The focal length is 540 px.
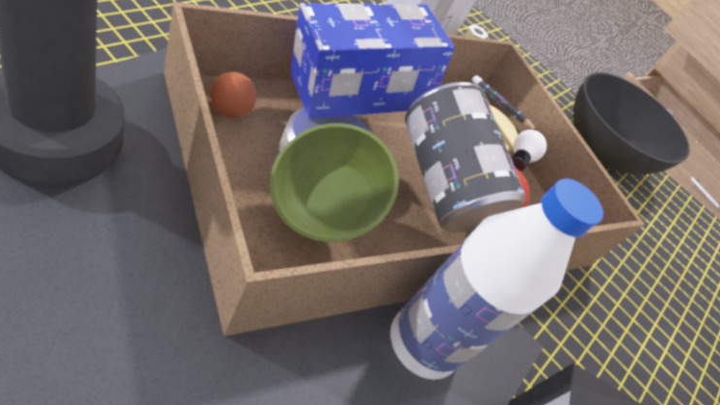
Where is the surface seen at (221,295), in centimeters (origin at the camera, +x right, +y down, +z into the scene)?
(-9.3, 6.3, 36.4)

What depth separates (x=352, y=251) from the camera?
443 millimetres

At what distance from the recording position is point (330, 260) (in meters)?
0.43

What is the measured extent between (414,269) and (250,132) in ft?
0.66

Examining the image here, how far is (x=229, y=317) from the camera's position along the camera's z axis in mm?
348

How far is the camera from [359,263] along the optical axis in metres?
0.35

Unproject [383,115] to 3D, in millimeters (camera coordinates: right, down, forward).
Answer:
(25, -93, 567)

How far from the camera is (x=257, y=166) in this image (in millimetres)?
461

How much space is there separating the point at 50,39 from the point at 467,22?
1.960 ft

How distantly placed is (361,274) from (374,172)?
101 mm

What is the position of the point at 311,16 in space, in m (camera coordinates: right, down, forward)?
(-0.039, -0.152, 0.438)

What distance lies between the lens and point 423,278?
16.01 inches

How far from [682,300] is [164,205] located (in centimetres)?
53.1

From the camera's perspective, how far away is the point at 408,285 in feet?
1.34

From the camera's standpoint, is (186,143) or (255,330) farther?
(186,143)

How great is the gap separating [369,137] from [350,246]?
9.3 centimetres

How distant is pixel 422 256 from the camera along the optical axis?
14.61 inches

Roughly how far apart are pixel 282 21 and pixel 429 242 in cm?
23.9

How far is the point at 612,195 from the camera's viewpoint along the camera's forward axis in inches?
20.34
